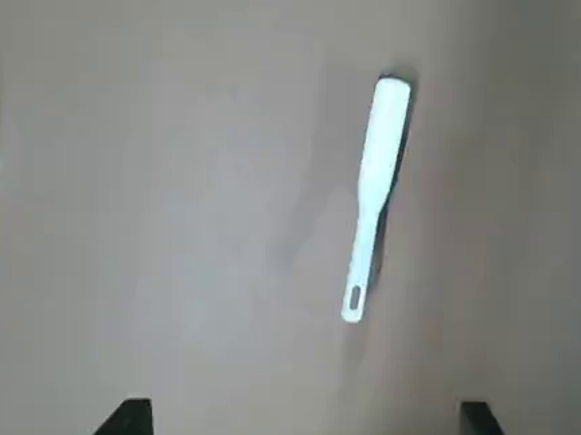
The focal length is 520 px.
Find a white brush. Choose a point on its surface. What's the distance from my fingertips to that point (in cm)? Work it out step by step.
Where the fingertips would meet: at (309, 410), depth ≈ 15.6 cm
White brush: at (386, 122), depth ≈ 58.1 cm
Forward = object depth - fingertip depth = 58.1 - 15.6 = 42.5 cm
Right of the fingertips ≈ 6.3 cm
Down from the fingertips ≈ -18.2 cm
Straight-line distance = sqrt(forward^2 + right^2 + down^2) = sqrt(42.5^2 + 6.3^2 + (-18.2)^2) = 46.7 cm
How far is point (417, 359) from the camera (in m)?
0.687
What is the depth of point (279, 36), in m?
0.610
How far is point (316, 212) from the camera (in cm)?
65.0
